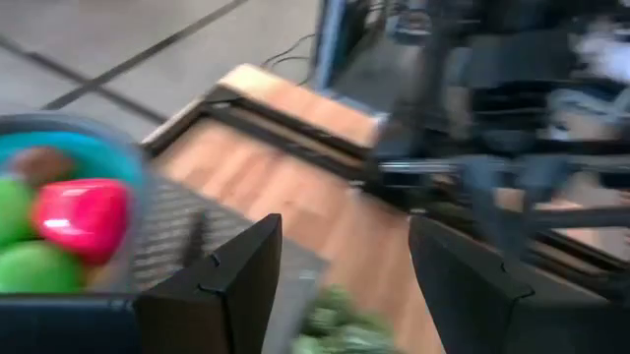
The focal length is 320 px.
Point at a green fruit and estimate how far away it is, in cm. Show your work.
Pixel: (16, 193)
Endpoints: (17, 181), (17, 241)
Size in pixels = 241 - 181 = 60 px
Real size ≈ 4.2 cm
Depth = focal length * real size / size in pixels = 320 * 4.2 / 60 = 22.4 cm
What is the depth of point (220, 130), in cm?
57.8
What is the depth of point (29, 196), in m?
0.218
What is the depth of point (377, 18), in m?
2.343
